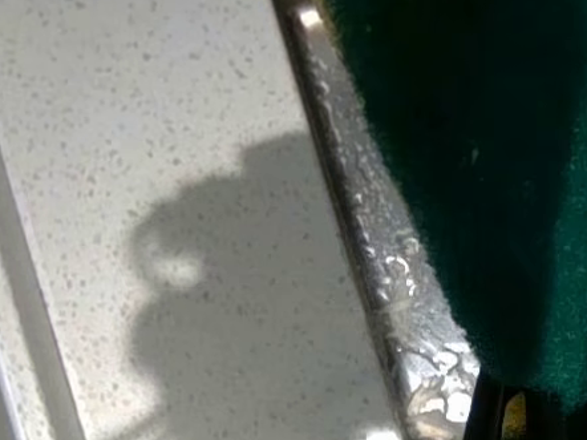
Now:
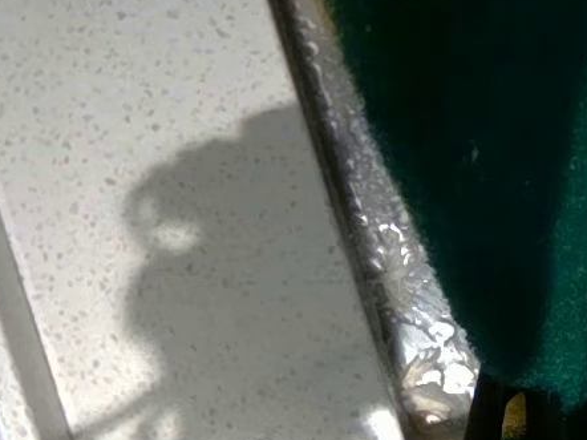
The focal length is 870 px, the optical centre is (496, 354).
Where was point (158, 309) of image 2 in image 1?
[175, 334]
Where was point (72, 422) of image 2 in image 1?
out of view
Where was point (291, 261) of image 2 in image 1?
[303, 289]
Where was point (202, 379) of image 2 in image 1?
[216, 402]
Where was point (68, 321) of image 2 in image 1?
[89, 345]
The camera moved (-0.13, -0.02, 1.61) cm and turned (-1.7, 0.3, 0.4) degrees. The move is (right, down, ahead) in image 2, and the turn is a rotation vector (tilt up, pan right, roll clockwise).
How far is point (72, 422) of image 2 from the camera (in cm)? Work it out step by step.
Match in image 1: out of view, so can't triangulate
Depth by eye ≈ 34.7 cm
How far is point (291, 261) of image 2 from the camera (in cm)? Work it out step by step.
Match in image 1: (303, 289)
Lens distortion: small
With the camera's turn undone = (303, 289) rotated by (1.7, -0.3, -0.4) degrees = (297, 264)
Parallax in x = 297 - 291 = 6 px, too small to triangulate
Depth by eye ≈ 36.4 cm
